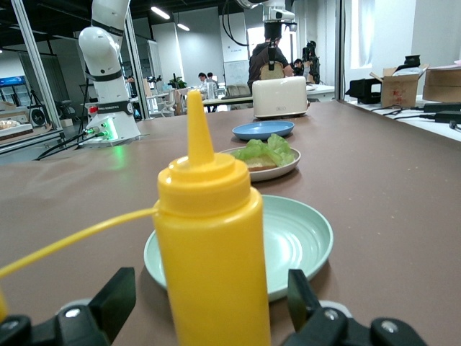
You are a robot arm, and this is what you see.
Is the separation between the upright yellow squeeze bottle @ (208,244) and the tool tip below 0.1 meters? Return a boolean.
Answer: true
